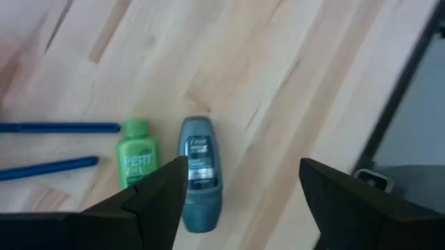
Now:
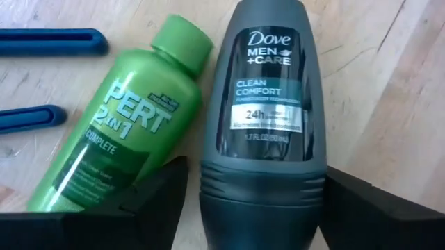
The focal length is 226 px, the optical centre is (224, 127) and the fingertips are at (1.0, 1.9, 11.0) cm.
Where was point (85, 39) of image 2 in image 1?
[111, 128]
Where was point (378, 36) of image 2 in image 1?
[244, 124]
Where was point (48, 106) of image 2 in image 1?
[91, 157]
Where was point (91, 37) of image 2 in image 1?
[114, 127]
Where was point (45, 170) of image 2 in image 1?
[87, 185]
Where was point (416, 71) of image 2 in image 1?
[263, 139]
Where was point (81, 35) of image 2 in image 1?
[109, 126]
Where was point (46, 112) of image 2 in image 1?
[91, 160]
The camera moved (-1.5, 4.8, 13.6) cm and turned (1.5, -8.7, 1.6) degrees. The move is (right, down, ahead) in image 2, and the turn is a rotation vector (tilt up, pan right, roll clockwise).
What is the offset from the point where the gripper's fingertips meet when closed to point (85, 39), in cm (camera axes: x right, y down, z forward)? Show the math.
In image 1: (111, 128)
Lens distortion: small
Without the rotation = (111, 128) rotated by (-1.5, 8.7, -1.6) degrees = (151, 136)
Shift in y = 136 − 39 = 97 px
Pixels from centre = 136 − 127 = 9 px
Depth = (focal length × move down − pixels from centre × move ahead) / shift = (226 × 4.8 − 9 × 13.6) / 97 = (1084.8 − 122.4) / 97 = 962.4 / 97 = 9.9 cm
Right of the camera = (x − centre x) × depth / focal length = (85 − 224) × 9.9 / 226 = -6.1 cm
Down from the camera = (y − centre y) × depth / focal length = (39 − 127) × 9.9 / 226 = -3.9 cm
From the fingertips = (right, down, depth) − fingertips = (-6.1, -3.9, 9.9) − (1.0, 1.9, 11.0) = (-7.1, -5.8, -1.1) cm
Is that point where the fingertips would close? no
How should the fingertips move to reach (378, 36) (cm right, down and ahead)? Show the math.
In image 1: (244, 124)
Lens distortion: small
Without the rotation = (244, 124) rotated by (-1.5, 8.7, -1.6) degrees = (279, 129)
Shift in x = 279 − 378 = -99 px
Pixels from centre = 279 − 224 = 55 px
Depth = (focal length × move right − pixels from centre × move ahead) / shift = (226 × (-1.5) − 55 × 13.6) / (-99) = (-339 − 748) / (-99) = -1087 / (-99) = 11.0 cm
Right of the camera = (x − centre x) × depth / focal length = (378 − 224) × 11.0 / 226 = 7.5 cm
Down from the camera = (y − centre y) × depth / focal length = (36 − 127) × 11.0 / 226 = -4.4 cm
From the fingertips = (right, down, depth) − fingertips = (7.5, -4.4, 11.0) − (1.0, 1.9, 11.0) = (6.5, -6.3, 0.0) cm
Is that point where the fingertips would close? no
